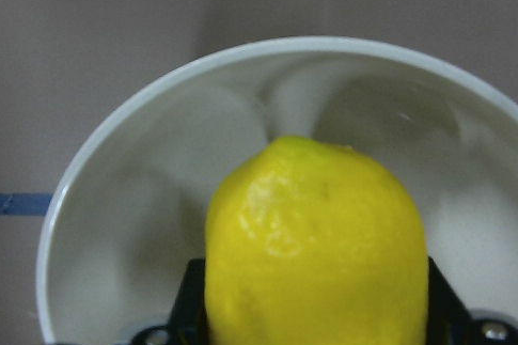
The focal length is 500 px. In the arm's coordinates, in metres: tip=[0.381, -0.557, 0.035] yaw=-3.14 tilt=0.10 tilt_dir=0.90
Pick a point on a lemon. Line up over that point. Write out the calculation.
Lemon: at (316, 252)
Going straight down, the gripper lands at: (308, 282)
Error right in the picture ≈ 0.002 m
Error up in the picture ≈ 0.024 m
Picture right, in the arm's axes = (cos(yaw), sin(yaw)) = (cos(-3.14), sin(-3.14)) = (-1.000, -0.002)
Picture up, in the arm's axes = (-sin(yaw), cos(yaw)) = (0.002, -1.000)
Move = error right × picture right + error up × picture up = 0.002 × (-1.000, -0.002) + 0.024 × (0.002, -1.000) = (-0.002, -0.024) m
Target = tip + move = (0.381, -0.557) + (-0.002, -0.024) = (0.379, -0.581) m
Length of the move = √((-0.002)² + (-0.024)²) = 0.024 m
Lined up before the move (within 0.02 m)? 0.024 ≥ 0.02, so no
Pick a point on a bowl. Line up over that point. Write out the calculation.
Bowl: at (513, 226)
Going straight down, the gripper lands at: (308, 282)
Error right in the picture ≈ 0.073 m
Error up in the picture ≈ 0.009 m
Picture right, in the arm's axes = (cos(yaw), sin(yaw)) = (cos(-3.14), sin(-3.14)) = (-1.000, -0.002)
Picture up, in the arm's axes = (-sin(yaw), cos(yaw)) = (0.002, -1.000)
Move = error right × picture right + error up × picture up = 0.073 × (-1.000, -0.002) + 0.009 × (0.002, -1.000) = (-0.073, -0.009) m
Target = tip + move = (0.381, -0.557) + (-0.073, -0.009) = (0.308, -0.566) m
Length of the move = √((-0.073)² + (-0.009)²) = 0.074 m
Lined up before the move (within 0.02 m)? 0.074 ≥ 0.02, so no
